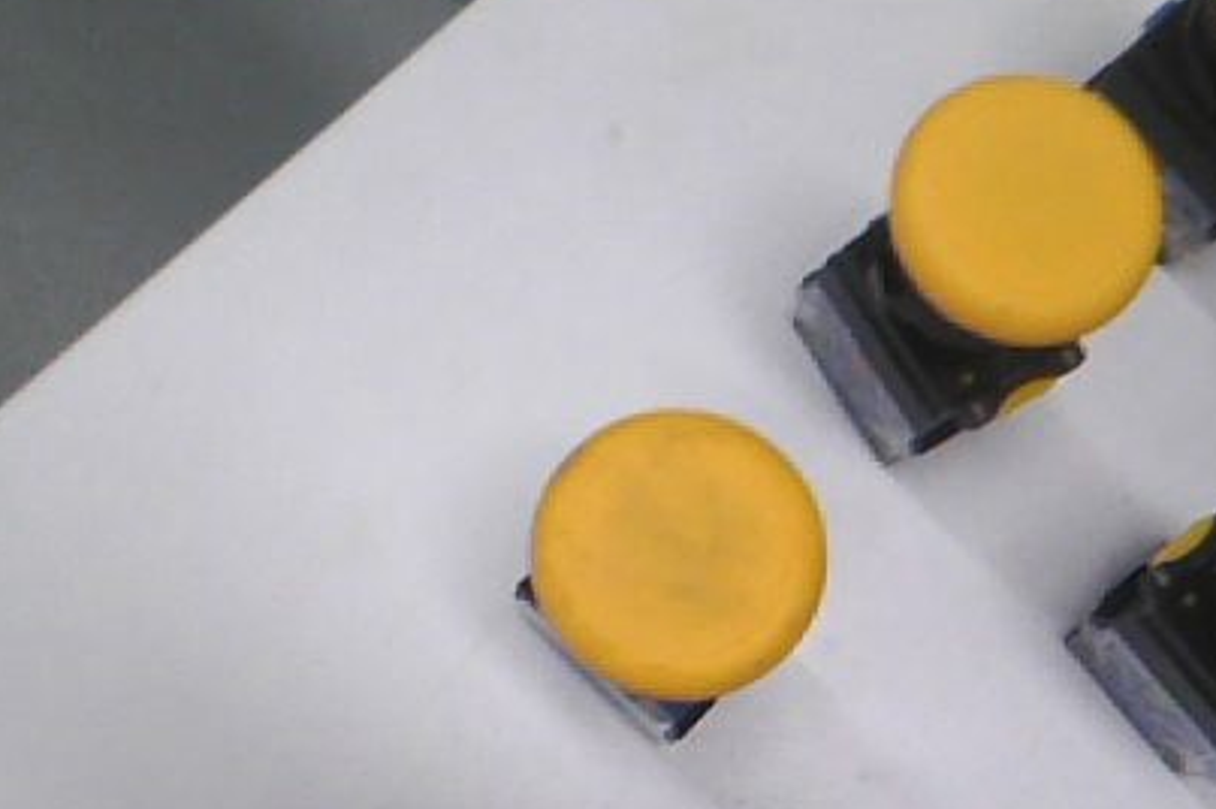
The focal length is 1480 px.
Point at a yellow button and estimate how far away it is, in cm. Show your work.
Location: (1027, 203)
Endpoints: (891, 211), (1160, 211)
Apparent size = 1160 − 891 = 269 px
Actual size ≈ 3.7 cm
Distance = focal length × actual size / apparent size = 1480 × 3.7 / 269 = 20.4 cm
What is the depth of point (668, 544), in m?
0.19
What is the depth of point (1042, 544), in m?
0.27
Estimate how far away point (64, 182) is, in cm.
99.0
